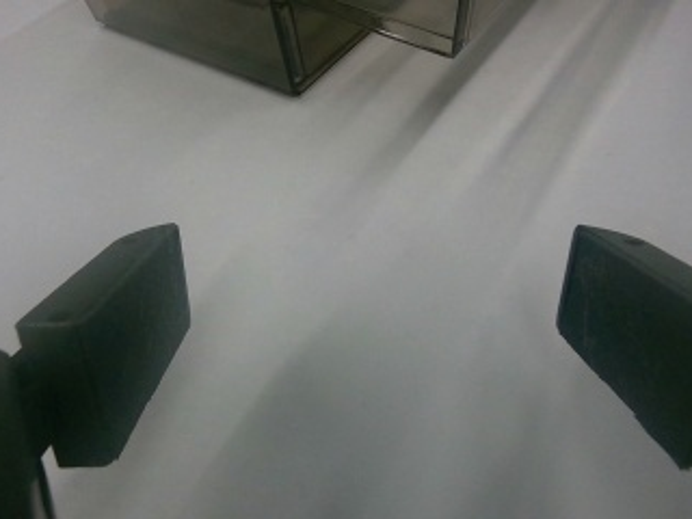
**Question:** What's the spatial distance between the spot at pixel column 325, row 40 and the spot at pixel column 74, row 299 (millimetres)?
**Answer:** 146 millimetres.

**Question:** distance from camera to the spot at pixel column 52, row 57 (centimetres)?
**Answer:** 23 centimetres.

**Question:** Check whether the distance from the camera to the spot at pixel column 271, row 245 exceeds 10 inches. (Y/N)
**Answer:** N.

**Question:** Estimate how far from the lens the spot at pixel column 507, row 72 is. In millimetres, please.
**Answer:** 180 millimetres.

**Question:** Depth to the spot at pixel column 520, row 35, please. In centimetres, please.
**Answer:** 19 centimetres.

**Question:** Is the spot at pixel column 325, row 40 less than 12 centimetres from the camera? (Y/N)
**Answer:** N.

